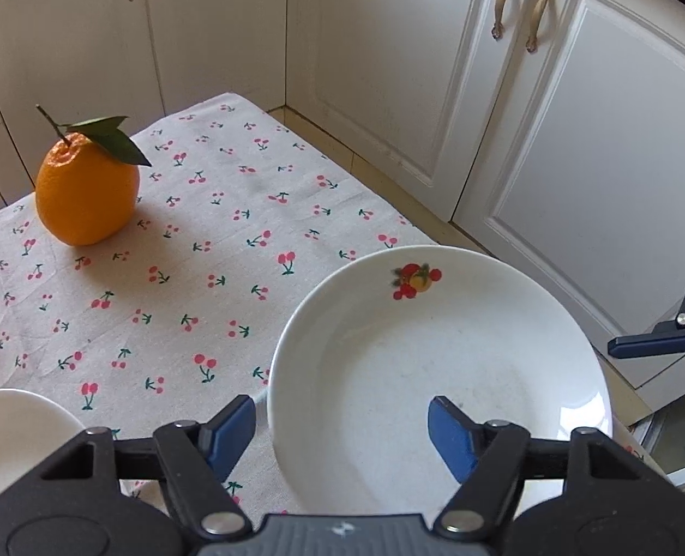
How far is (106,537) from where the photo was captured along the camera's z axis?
47mm

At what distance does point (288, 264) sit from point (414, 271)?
3.34 inches

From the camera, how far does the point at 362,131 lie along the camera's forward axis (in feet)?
3.237

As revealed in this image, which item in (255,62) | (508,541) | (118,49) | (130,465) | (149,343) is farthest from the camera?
(255,62)

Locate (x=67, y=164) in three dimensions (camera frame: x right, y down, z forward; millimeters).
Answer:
(-174, -76, 209)

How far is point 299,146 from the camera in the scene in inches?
13.61

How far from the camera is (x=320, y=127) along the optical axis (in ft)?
3.637

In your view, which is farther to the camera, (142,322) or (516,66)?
(516,66)

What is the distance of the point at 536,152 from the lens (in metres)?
0.656

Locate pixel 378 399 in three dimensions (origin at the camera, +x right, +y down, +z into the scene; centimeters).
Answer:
(1.9, 6.4, 21.0)

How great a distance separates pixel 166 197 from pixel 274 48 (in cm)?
90.1

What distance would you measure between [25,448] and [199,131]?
0.981ft

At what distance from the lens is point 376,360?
0.222 metres

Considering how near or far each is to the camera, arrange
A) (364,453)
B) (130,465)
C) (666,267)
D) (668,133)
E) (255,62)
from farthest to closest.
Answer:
(255,62) → (666,267) → (668,133) → (364,453) → (130,465)

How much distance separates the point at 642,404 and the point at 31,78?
1.494 m

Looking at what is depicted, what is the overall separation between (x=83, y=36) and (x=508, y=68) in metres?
0.840

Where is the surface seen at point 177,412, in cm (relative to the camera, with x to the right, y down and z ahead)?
(-9.0, 7.2, 20.0)

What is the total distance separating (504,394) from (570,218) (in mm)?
589

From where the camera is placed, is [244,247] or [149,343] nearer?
[149,343]

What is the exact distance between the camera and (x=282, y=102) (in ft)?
3.829

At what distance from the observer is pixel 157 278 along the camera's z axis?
25.2 centimetres

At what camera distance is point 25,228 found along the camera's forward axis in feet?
0.878

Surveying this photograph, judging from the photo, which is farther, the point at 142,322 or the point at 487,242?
the point at 487,242
